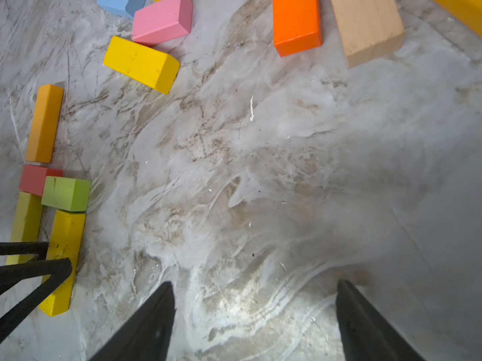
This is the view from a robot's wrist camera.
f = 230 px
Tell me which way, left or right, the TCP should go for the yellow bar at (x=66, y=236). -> Left!
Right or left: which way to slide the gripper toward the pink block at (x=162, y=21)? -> Left, no doubt.
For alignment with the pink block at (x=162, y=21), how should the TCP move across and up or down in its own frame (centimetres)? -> Shift 8.4 centimetres left and 10.5 centimetres up.
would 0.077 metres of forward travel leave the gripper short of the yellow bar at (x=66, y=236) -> Yes
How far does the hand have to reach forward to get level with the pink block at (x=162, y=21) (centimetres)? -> 16.4 centimetres from the fingertips.
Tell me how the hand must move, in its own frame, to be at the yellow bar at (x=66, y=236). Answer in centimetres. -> Shift 18.7 centimetres left, 6.8 centimetres down and 10.3 centimetres forward.
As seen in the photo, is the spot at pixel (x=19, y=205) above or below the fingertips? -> In the photo, the spot at pixel (x=19, y=205) is above the fingertips.
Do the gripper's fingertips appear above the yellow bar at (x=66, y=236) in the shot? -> No.
